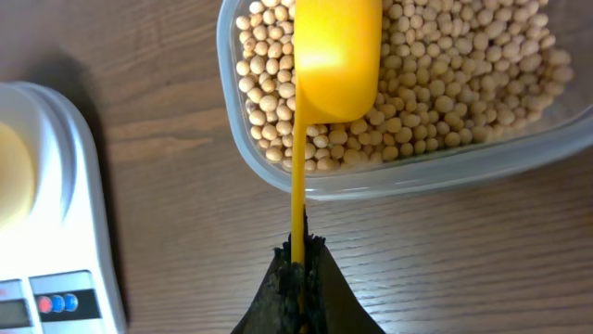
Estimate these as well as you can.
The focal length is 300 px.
Depth reading at pixel (27,261)? Measure in millimeters. No need to be exact.
=> 240
Of pixel (195,205) and pixel (505,202), is the latter farther from the camera?
=> no
Has pixel (441,74) got more than 300 millimetres of space between it and the camera?
=> no
Say whether pixel (185,246) sits closer to the lens than pixel (494,18) does.
=> no
For this image, determine the depth of pixel (424,111). Measure in millimeters. No need to be exact.
=> 137
What distance is there between pixel (494,18) and pixel (441,74)? Measure in millimeters. No need to be exact.
=> 35
Distance, pixel (27,261) to pixel (185,246)? Measure in millimeters. No need to be exact.
=> 135
